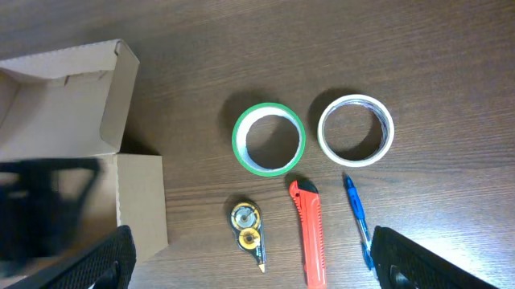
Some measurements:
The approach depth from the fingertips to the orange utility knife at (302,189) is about twenty-one centimetres.
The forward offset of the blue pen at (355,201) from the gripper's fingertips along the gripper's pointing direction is twenty centimetres.
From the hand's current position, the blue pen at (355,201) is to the right.
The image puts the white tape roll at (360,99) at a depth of thirty-three centimetres.
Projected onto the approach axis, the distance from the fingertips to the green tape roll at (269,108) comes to twenty-four centimetres.
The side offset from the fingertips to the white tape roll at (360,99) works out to thirteen centimetres right.
